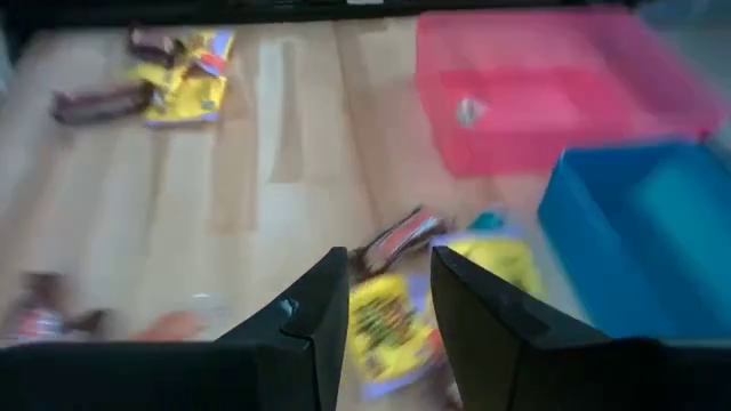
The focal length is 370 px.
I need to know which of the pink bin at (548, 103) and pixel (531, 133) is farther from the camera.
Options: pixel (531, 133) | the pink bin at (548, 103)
the pink bin at (548, 103)
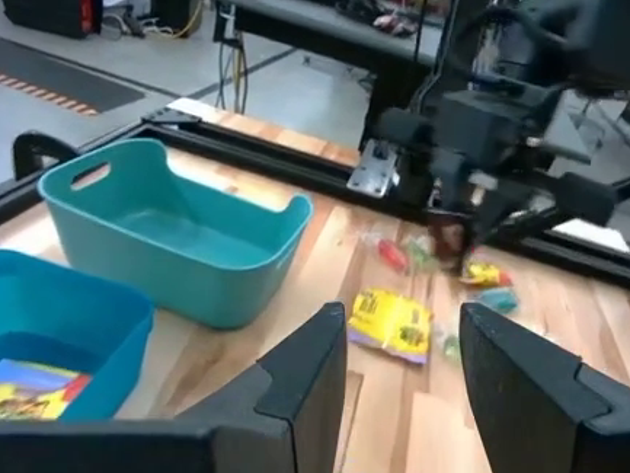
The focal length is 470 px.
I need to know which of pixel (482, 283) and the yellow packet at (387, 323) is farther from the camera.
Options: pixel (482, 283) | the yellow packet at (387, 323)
pixel (482, 283)
